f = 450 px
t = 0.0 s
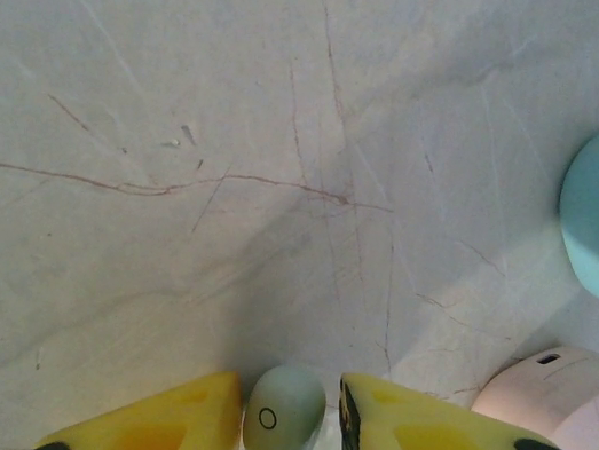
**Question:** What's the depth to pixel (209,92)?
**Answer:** Pixel (209,92) appears at a camera distance of 7.4 centimeters.

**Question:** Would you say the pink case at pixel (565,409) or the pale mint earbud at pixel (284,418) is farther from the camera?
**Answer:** Checking the pink case at pixel (565,409) against the pale mint earbud at pixel (284,418), the farther from the camera turns out to be the pink case.

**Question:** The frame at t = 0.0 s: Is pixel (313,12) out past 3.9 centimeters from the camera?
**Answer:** yep

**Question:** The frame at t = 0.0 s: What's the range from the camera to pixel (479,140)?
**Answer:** Looking through the camera, pixel (479,140) is about 10.8 centimeters away.

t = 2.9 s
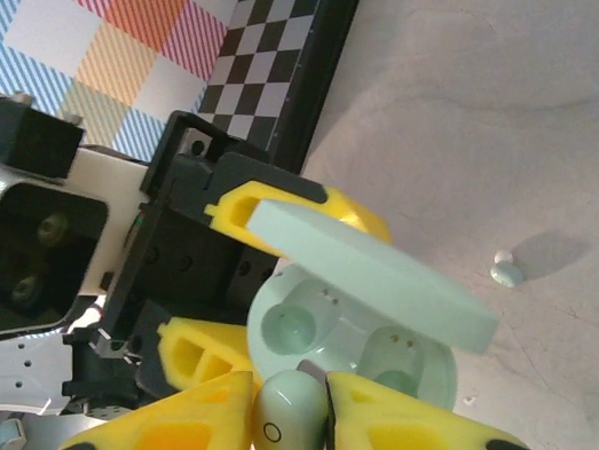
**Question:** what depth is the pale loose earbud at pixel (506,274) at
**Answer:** In this image, the depth of the pale loose earbud at pixel (506,274) is roughly 32.0 centimeters.

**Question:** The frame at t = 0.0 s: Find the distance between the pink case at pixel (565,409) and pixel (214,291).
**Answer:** From the pink case at pixel (565,409) to pixel (214,291) it is 10.0 centimeters.

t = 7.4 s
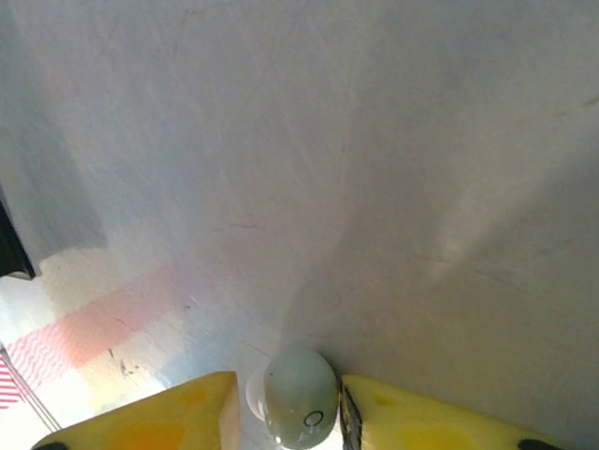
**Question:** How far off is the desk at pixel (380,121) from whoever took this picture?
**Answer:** The desk at pixel (380,121) has a depth from the camera of 6.4 centimeters.

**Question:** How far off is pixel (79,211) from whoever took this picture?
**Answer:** The camera sees pixel (79,211) at a depth of 15.7 centimeters.

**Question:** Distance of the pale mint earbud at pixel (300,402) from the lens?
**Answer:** The estimated depth of the pale mint earbud at pixel (300,402) from the camera is 8.8 centimeters.

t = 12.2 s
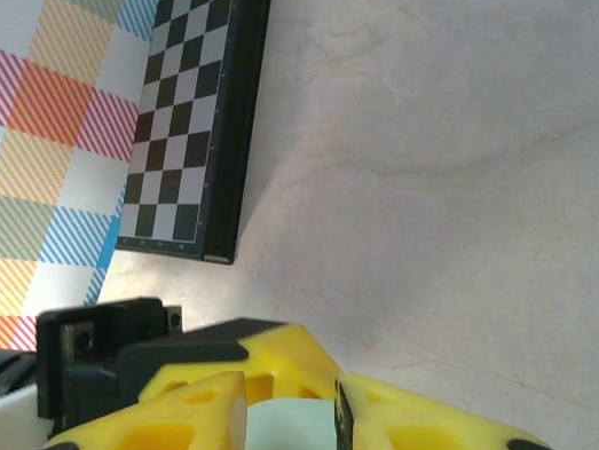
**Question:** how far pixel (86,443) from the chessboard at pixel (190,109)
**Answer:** The estimated distance from the chessboard at pixel (190,109) to pixel (86,443) is 47.8 centimeters.

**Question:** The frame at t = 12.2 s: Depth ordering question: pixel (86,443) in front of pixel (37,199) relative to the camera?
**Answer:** yep

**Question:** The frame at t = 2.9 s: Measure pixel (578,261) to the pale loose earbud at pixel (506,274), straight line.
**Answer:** Going straight from pixel (578,261) to the pale loose earbud at pixel (506,274) covers 4.5 centimeters.

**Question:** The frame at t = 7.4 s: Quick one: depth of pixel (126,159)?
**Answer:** From where the picture was taken, pixel (126,159) is about 11.9 centimeters away.

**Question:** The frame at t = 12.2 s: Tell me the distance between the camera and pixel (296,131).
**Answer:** Pixel (296,131) appears at a camera distance of 45.0 centimeters.

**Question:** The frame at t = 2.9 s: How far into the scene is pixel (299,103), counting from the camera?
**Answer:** The camera's distance to pixel (299,103) comes out to 47.8 centimeters.

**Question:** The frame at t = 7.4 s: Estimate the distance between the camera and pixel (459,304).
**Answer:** Measured from the camera, pixel (459,304) is 6.7 centimeters away.

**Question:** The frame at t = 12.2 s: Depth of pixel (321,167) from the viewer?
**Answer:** The depth of pixel (321,167) is 42.1 centimeters.

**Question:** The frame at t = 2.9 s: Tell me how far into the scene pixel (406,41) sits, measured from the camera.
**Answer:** By my estimate, pixel (406,41) is 44.8 centimeters from the camera.

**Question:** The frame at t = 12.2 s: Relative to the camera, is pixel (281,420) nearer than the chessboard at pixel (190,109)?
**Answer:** yep

